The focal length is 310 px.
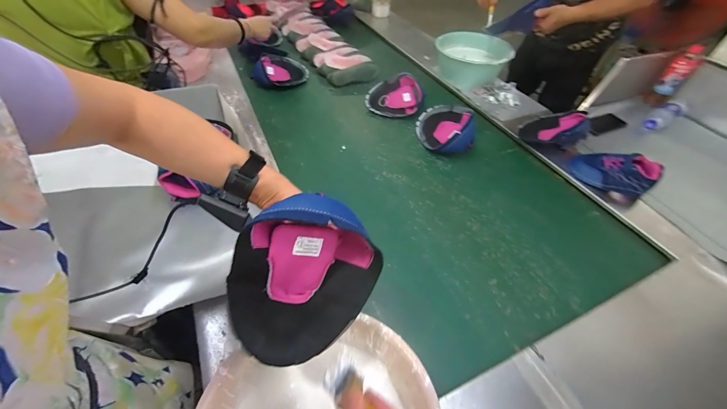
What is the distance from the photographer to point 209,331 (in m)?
0.573

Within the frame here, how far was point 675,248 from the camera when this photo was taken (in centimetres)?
78.4

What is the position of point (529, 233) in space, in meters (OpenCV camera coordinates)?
(0.435, 0.075, 0.813)

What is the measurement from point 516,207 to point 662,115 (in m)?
0.775

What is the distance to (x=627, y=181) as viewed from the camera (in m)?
0.887

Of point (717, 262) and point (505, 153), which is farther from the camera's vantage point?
point (505, 153)

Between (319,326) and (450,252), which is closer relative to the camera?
(319,326)

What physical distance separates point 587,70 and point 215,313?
193.0cm

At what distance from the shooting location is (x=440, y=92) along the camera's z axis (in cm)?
137.8

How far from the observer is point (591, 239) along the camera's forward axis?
31.42 inches

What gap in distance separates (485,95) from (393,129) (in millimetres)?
446

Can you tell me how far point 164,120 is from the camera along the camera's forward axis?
0.375 m

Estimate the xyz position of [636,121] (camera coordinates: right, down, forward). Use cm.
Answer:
(103.1, -31.2, 117.1)

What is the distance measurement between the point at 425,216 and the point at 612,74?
95.7cm

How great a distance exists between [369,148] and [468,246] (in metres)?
0.478

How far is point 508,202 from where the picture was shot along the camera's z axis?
0.904m

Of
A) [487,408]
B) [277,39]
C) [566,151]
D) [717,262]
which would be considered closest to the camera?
[487,408]

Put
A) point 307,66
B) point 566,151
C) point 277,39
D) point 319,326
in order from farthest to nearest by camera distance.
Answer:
point 277,39 > point 307,66 > point 566,151 > point 319,326

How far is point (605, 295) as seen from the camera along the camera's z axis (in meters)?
0.672

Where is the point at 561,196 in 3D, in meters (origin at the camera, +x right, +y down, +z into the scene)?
(0.585, -0.024, 0.917)

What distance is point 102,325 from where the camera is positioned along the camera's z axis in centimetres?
50.7

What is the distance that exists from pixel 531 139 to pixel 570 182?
0.665 feet

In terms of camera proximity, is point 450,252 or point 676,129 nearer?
point 450,252
